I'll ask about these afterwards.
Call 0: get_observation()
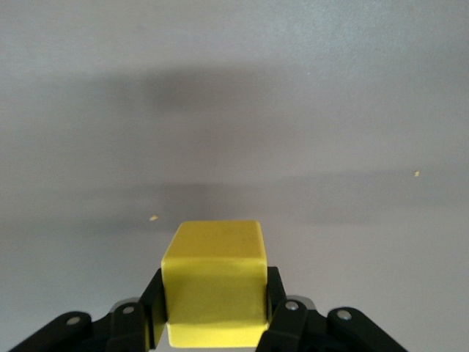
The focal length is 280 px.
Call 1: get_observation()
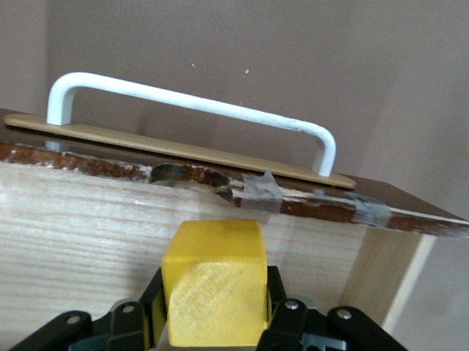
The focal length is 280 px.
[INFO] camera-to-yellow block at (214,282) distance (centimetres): 13.4
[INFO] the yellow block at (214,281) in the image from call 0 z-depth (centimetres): 13.3
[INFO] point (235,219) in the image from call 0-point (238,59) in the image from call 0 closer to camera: point (238,59) in the image from call 0
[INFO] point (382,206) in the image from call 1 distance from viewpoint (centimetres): 14.8
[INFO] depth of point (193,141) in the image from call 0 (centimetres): 25.4
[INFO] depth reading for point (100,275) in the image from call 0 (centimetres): 32.5
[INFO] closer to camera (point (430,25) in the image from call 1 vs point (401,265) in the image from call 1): point (401,265) in the image from call 1
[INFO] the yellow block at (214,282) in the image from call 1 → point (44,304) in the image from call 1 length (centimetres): 17.1
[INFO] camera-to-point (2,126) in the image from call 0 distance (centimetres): 26.0
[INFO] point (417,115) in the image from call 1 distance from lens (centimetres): 33.3
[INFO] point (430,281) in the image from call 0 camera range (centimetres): 29.9
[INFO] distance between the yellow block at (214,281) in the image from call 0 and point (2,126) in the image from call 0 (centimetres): 26.1
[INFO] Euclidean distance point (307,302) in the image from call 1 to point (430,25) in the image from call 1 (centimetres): 32.0
